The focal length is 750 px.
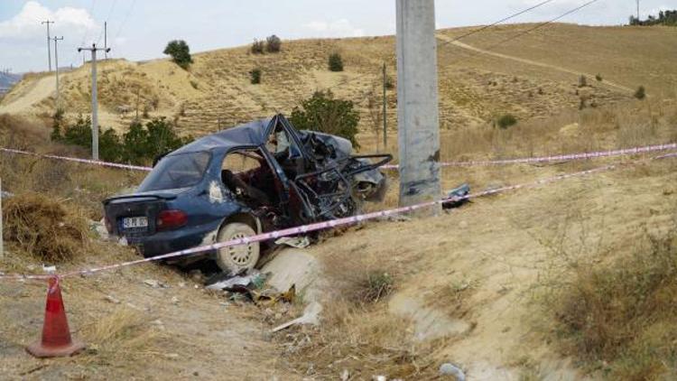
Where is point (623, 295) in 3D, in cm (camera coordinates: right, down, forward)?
(165, 61, 432)

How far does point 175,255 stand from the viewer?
8008 millimetres

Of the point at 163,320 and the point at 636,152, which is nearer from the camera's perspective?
the point at 163,320

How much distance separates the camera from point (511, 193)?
10555 mm

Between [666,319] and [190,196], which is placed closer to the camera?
[666,319]

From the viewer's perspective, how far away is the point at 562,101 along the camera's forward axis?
58.7 m

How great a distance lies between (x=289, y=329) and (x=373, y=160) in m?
11.5

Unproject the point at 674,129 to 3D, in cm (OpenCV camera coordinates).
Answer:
(574, -104, 1274)

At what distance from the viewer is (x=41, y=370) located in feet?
15.9

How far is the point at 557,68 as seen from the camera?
69.2m

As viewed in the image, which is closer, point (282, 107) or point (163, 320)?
point (163, 320)

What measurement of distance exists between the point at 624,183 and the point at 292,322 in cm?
415

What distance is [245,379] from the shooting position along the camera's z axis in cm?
512

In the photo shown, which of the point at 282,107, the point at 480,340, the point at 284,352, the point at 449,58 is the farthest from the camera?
the point at 449,58

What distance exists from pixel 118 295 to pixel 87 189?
35.0ft

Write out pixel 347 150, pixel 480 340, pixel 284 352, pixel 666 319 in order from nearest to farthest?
pixel 666 319 < pixel 480 340 < pixel 284 352 < pixel 347 150

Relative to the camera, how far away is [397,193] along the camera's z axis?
12102mm

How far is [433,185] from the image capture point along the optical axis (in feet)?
32.1

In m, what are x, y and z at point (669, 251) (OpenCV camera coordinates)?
(1.96, 0.36, 4.43)

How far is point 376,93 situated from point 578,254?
185 feet

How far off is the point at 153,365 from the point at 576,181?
21.3 ft

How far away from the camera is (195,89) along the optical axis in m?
68.6

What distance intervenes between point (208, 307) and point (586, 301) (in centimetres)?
420
